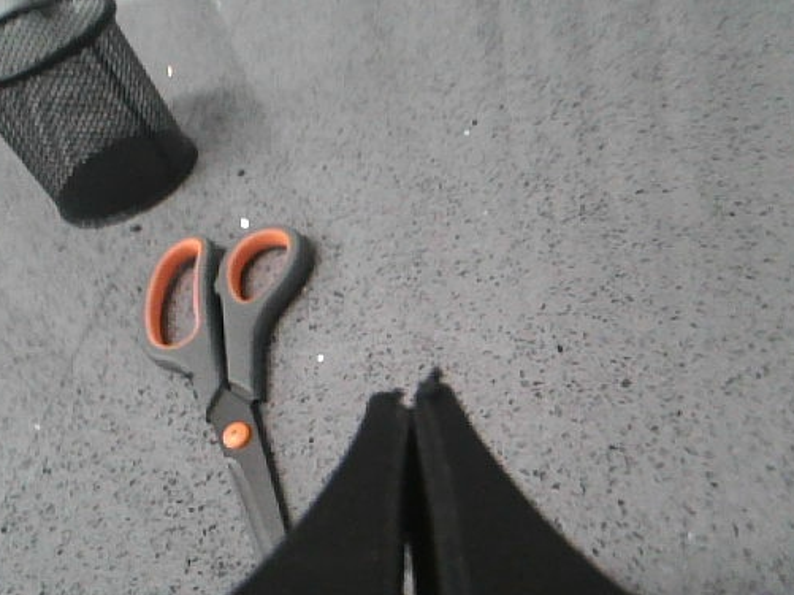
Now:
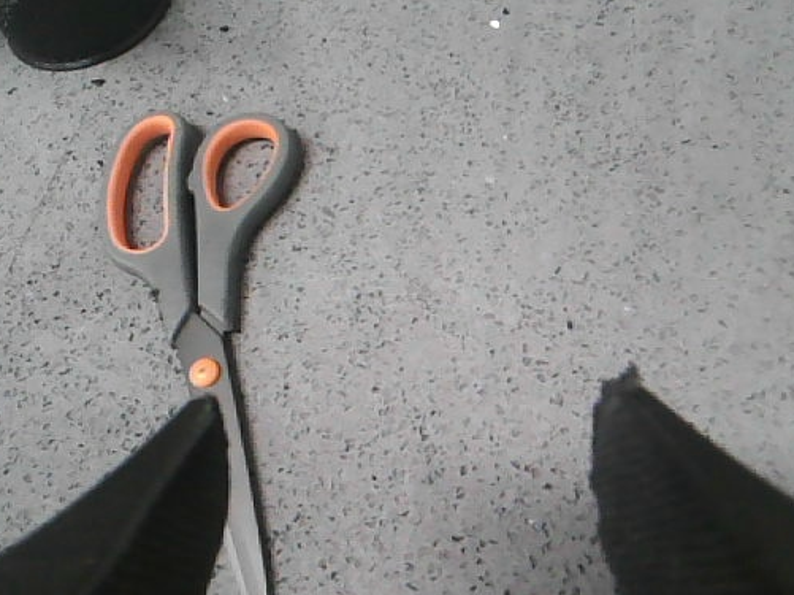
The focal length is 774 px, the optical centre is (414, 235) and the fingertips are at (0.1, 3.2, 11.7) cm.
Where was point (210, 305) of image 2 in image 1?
[239, 380]
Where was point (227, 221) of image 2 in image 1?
[250, 310]
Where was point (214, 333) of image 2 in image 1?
[244, 402]
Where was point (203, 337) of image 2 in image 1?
[234, 406]
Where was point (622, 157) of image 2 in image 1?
[586, 212]
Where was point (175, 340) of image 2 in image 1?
[209, 414]
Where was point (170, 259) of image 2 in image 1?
[201, 347]
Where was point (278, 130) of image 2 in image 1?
[289, 235]
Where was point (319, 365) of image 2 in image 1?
[339, 417]
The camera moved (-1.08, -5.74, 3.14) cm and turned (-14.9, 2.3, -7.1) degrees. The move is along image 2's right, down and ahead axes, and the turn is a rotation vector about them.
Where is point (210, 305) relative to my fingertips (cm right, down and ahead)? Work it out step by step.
In image 1: (239, 380)
Lens distortion: small
Corrected for the turn = (239, 380) rotated by (14.9, -2.3, 7.1) degrees = (204, 153)
Shift in y = 153 - 305 = -152 px
Pixels from centre = 153 - 235 = -82 px
Depth = (focal length × move down - pixels from centre × move ahead) / shift = (774 × (-5.74) - (-82) × 3.14) / (-152) = (-4442.76 - (-257.48)) / (-152) = -4185.28 / (-152) = 27.5 cm
Right of the camera = (x - centre x) × depth / focal length = (210 - 414) × 27.5 / 774 = -7.2 cm
Down from the camera = (y - centre y) × depth / focal length = (305 - 235) × 27.5 / 774 = 2.5 cm
From the fingertips = (right, down, depth) - fingertips = (-7.2, 2.5, 27.5) - (0.1, 3.2, 11.7) = (-7.3, -0.7, 15.8) cm
Would closing now pinch that exact spot? no
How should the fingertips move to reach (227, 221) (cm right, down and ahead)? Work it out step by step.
In image 1: (250, 310)
Lens distortion: small
Corrected for the turn = (250, 310) rotated by (14.9, -2.3, 7.1) degrees = (219, 84)
Shift in y = 84 - 221 = -137 px
Pixels from centre = 84 - 235 = -151 px
Depth = (focal length × move down - pixels from centre × move ahead) / shift = (774 × (-5.74) - (-151) × 3.14) / (-137) = (-4442.76 - (-474.14)) / (-137) = -3968.62 / (-137) = 29.0 cm
Right of the camera = (x - centre x) × depth / focal length = (227 - 414) × 29.0 / 774 = -7.0 cm
Down from the camera = (y - centre y) × depth / focal length = (221 - 235) × 29.0 / 774 = -0.5 cm
From the fingertips = (right, down, depth) - fingertips = (-7.0, -0.5, 29.0) - (0.1, 3.2, 11.7) = (-7.1, -3.7, 17.3) cm
Would closing now pinch that exact spot? no
